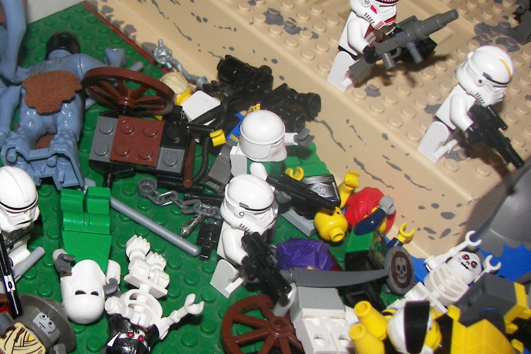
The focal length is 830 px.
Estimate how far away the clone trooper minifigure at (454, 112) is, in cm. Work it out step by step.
Edge pixels: (494, 45), (435, 162)
Real size: about 4.1 cm
Size in pixels = sqrt((494 - 435)^2 + (162 - 45)^2) = 131 px
Depth = focal length * real size / size in pixels = 830 * 4.1 / 131 = 26.0 cm
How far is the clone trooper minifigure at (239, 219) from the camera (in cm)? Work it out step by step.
Edge pixels: (252, 163), (236, 289)
Real size: about 3.9 cm
Size in pixels = sqrt((252 - 236)^2 + (289 - 163)^2) = 127 px
Depth = focal length * real size / size in pixels = 830 * 3.9 / 127 = 25.5 cm
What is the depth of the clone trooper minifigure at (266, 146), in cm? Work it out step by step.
Edge pixels: (230, 166), (313, 137)
Real size: about 3.0 cm
Size in pixels = sqrt((313 - 230)^2 + (166 - 137)^2) = 88 px
Depth = focal length * real size / size in pixels = 830 * 3.0 / 88 = 28.3 cm
